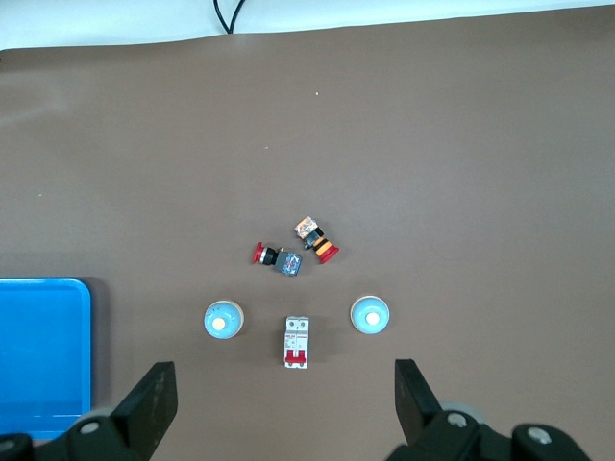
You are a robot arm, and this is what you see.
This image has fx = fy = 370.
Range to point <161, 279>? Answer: Roughly 0.637 m.
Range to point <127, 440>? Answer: Roughly 0.110 m.
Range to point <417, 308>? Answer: Roughly 0.628 m.
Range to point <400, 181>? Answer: Roughly 0.634 m.
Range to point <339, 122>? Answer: Roughly 0.638 m.
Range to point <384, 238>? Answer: Roughly 0.632 m.
